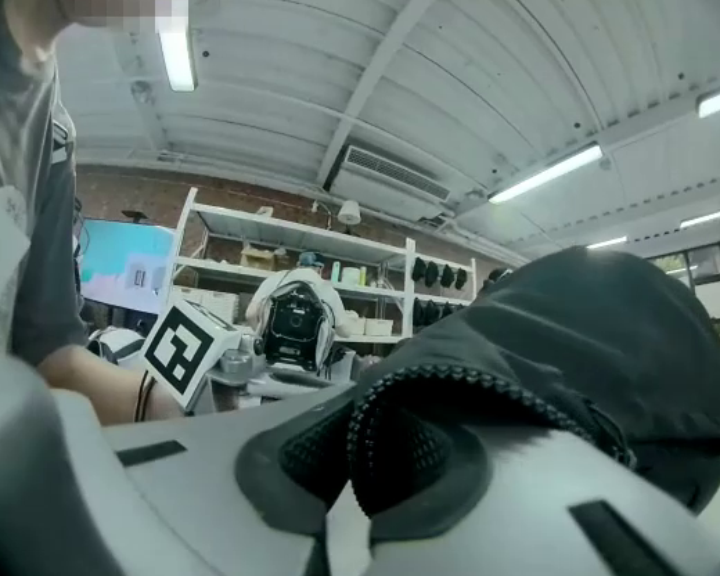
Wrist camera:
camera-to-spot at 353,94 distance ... 4 ft
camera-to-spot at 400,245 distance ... 10 ft
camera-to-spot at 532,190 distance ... 7 ft
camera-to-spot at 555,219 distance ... 9 ft
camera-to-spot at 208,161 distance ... 6 ft
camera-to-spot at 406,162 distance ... 7 ft
